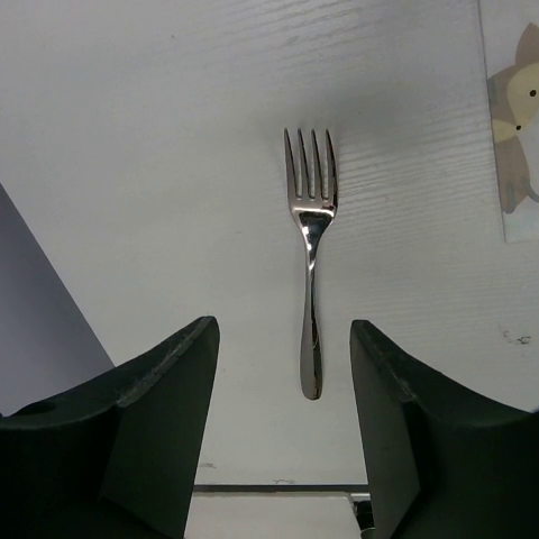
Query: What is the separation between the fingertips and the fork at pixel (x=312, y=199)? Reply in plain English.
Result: It measures 3.9 in.
